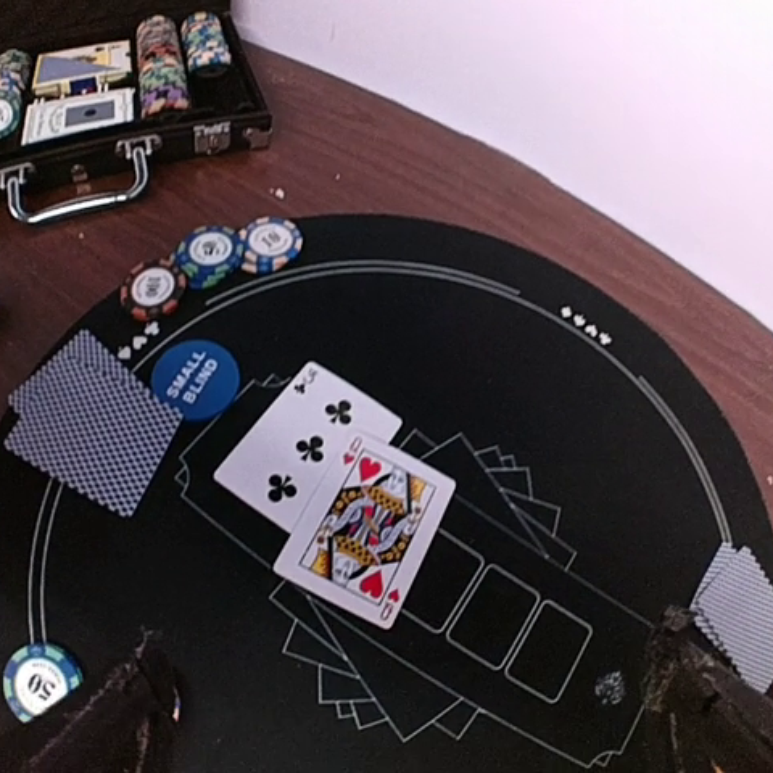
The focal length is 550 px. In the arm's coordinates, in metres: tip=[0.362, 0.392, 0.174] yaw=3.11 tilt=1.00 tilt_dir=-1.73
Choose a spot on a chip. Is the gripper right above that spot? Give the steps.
Chip: at (42, 672)
Where the gripper would land: (340, 685)
Offset right in the image ≈ -0.137 m
Offset up in the image ≈ -0.011 m (as if seen from straight overhead; perspective puts the point's pixel above the landing spot)
Image right, in the arm's axes = (cos(yaw), sin(yaw)) = (cos(3.11), sin(3.11)) = (-1.000, 0.032)
Image up, in the arm's axes = (-sin(yaw), cos(yaw)) = (-0.032, -1.000)
Move = offset right × image right + offset up × image up = -0.137 × (-1.000, 0.032) + (-0.011) × (-0.032, -1.000) = (0.137, 0.007) m
Goal = tip + move = (0.362, 0.392) + (0.137, 0.007) = (0.499, 0.399) m
Length of the move = √(0.137² + 0.007²) = 0.137 m
Lined up (within 0.02 m)? 0.137 ≥ 0.02, so no
